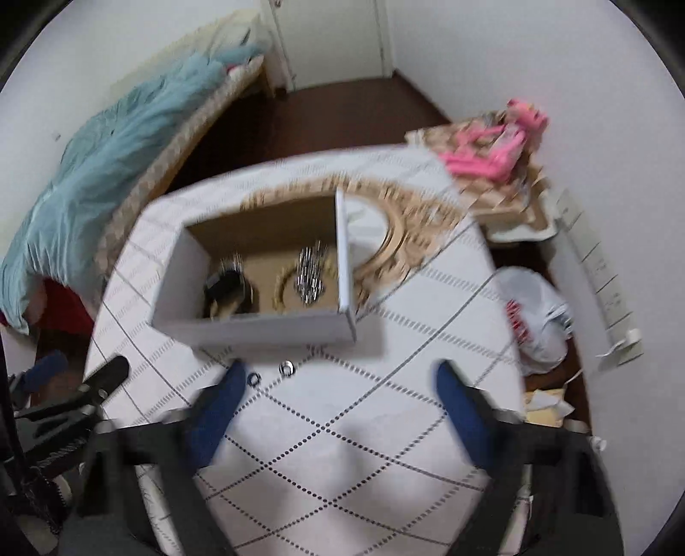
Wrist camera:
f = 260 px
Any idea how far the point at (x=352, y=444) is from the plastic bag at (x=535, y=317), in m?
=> Estimated: 0.497 metres.
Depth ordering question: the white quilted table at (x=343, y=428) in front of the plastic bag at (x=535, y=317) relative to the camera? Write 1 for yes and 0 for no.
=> 1
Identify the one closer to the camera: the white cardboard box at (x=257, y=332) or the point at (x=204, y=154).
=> The white cardboard box at (x=257, y=332), I think.
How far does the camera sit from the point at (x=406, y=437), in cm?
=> Roughly 18.3 centimetres from the viewpoint.
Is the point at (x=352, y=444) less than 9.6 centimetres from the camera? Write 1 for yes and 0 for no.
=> 0
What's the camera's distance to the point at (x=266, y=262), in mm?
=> About 285 millimetres.
